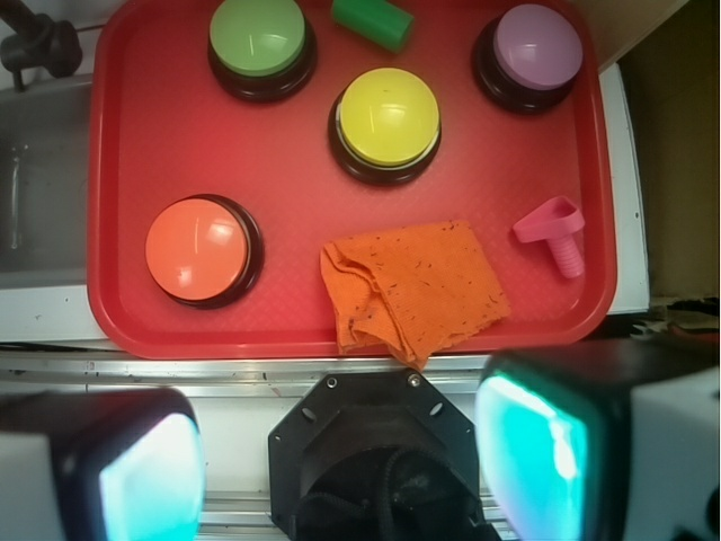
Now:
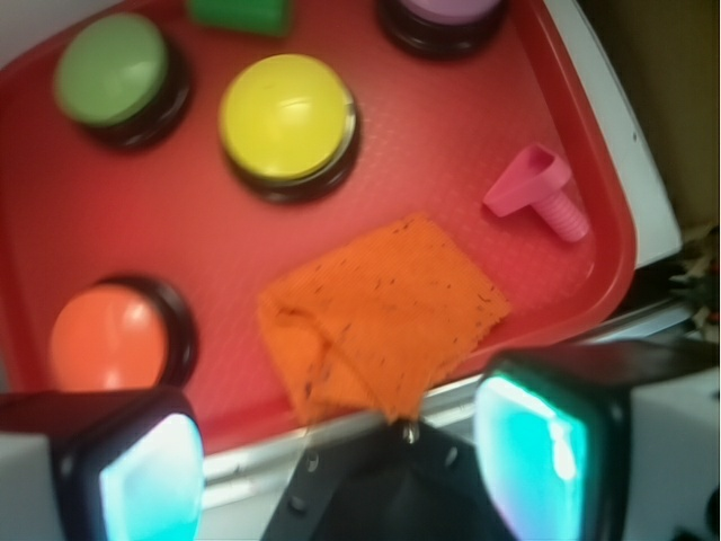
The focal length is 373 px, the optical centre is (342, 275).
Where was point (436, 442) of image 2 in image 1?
[428, 394]
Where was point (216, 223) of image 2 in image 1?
[304, 180]
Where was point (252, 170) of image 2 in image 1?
[350, 147]
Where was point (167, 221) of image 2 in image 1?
[264, 166]
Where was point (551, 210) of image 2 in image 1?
[560, 248]
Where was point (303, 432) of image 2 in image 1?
[328, 360]
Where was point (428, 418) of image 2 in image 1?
[426, 376]
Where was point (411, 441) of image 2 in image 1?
[414, 385]
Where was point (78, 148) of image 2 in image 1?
[205, 83]
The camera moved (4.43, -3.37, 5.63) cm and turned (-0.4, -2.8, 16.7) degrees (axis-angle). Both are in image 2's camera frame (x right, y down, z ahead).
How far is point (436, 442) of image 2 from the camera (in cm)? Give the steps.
Match in image 1: (428, 394)
Lens distortion: small
Corrected for the turn = (428, 394) rotated by (0.4, 2.8, -16.7) degrees = (478, 360)
Disparity in y = 360 - 442 = -82 px
Pixels from centre = 360 - 275 = 85 px
Depth = (focal length * move down - pixels from centre * move ahead) / disparity = (373 * (-3.37) - 85 * 5.63) / (-82) = (-1257.01 - 478.55) / (-82) = -1735.56 / (-82) = 21.2 cm
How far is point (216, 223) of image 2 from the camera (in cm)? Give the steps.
Match in image 1: (304, 180)
Lens distortion: small
Corrected for the turn = (304, 180) rotated by (0.4, 2.8, -16.7) degrees = (296, 190)
Disparity in x = 296 - 216 = 80 px
Pixels from centre = 296 - 342 = -46 px
Depth = (focal length * move right - pixels from centre * move ahead) / disparity = (373 * 4.43 - (-46) * 5.63) / 80 = (1652.39 - (-258.98)) / 80 = 1911.37 / 80 = 23.9 cm
